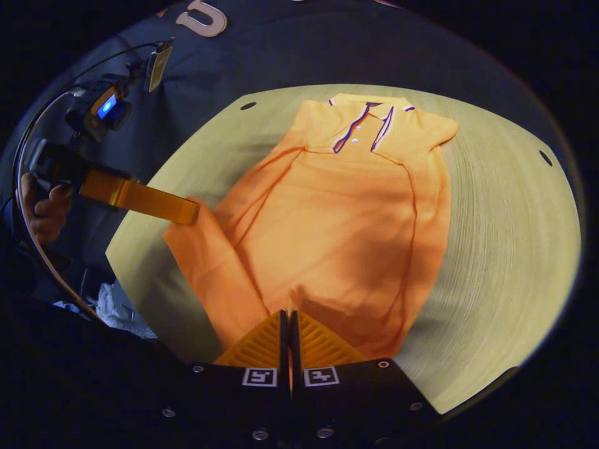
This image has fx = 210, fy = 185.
I'm trying to tell which is farther from the camera, the collar at [371, 102] or the shirt at [343, 219].
The collar.
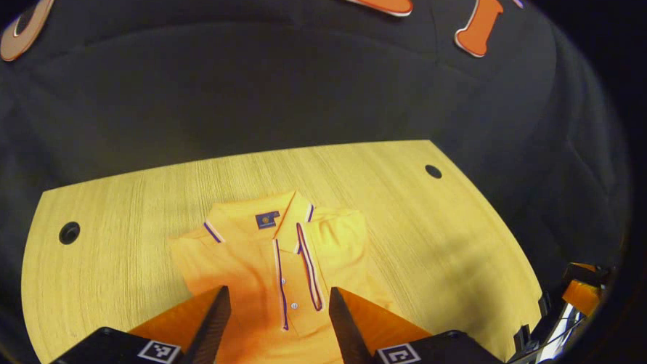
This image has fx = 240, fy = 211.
I'm trying to tell which is farther from the camera, the wooden table at [123, 221] or the point at [372, 130].
The point at [372, 130].
